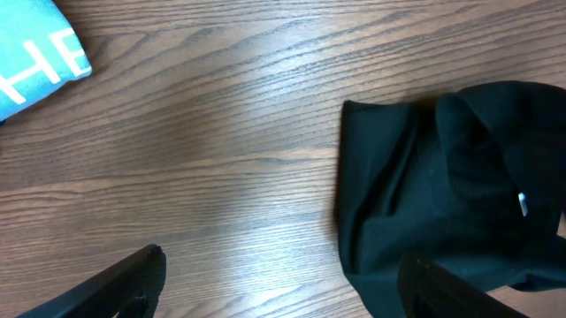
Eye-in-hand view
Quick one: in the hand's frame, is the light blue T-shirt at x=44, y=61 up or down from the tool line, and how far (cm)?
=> 4.8cm up.
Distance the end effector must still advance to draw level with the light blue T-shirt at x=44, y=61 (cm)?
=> 12.5cm.
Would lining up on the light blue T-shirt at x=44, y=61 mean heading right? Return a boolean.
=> False
